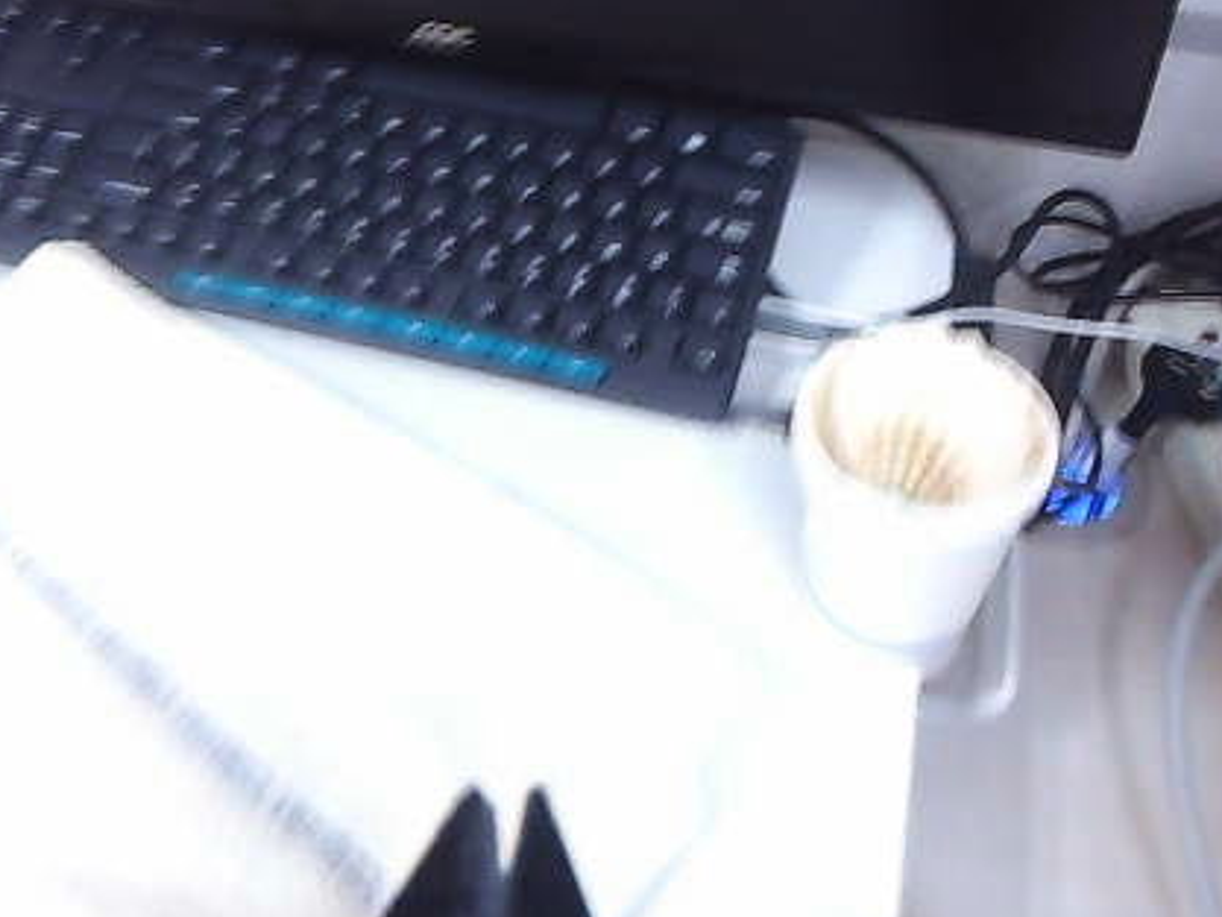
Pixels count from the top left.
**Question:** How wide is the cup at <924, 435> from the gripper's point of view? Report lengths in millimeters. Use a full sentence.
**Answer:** Side to side, the width of the cup at <924, 435> is about 68 mm.

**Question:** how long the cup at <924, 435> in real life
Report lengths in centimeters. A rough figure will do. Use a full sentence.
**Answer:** Lengthwise, the cup at <924, 435> comes in at around 10 cm.

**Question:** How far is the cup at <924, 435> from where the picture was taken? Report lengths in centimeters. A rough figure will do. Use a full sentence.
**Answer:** Along the camera's viewing axis, the cup at <924, 435> is 40 cm out.

